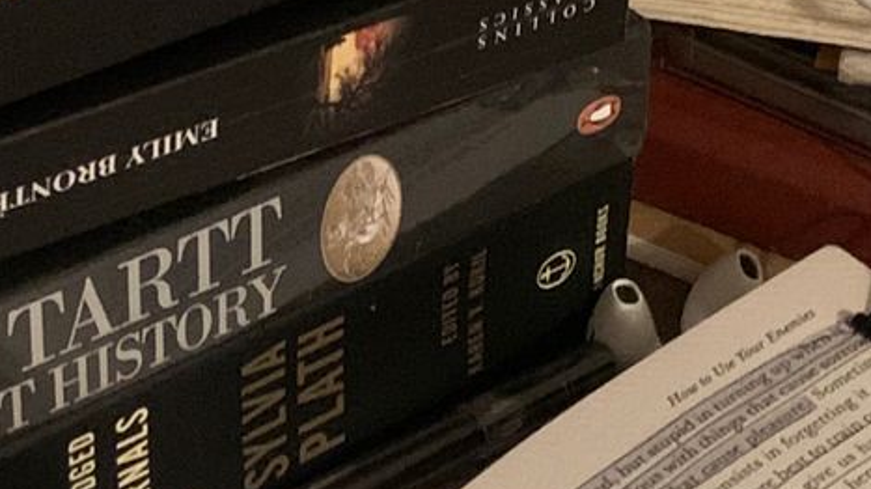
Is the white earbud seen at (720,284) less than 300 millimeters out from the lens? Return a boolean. False
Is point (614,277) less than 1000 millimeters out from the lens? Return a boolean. True
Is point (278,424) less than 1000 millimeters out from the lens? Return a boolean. True
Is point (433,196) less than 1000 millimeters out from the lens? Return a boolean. True
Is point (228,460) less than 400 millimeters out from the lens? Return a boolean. False
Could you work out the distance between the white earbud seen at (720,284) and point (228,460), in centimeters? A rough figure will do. 10 centimeters.
